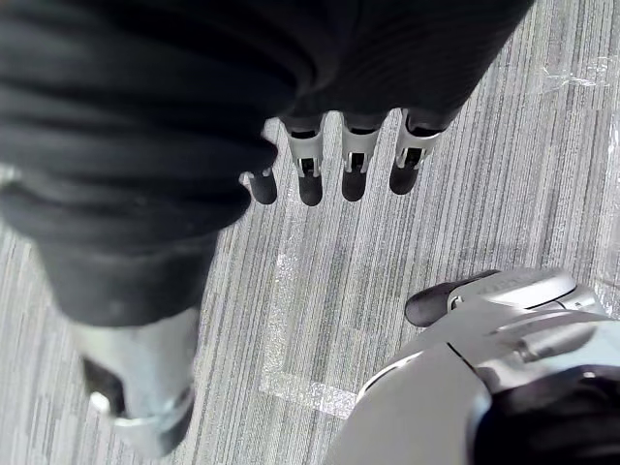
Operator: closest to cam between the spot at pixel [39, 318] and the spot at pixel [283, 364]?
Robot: the spot at pixel [283, 364]
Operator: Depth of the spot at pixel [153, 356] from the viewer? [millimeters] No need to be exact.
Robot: ~71 millimetres
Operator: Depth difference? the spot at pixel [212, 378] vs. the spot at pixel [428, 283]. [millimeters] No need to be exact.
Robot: ~128 millimetres
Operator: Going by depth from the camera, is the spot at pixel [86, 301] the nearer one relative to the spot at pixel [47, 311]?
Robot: yes
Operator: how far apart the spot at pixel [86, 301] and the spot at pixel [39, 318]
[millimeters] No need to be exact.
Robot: ~1118 millimetres
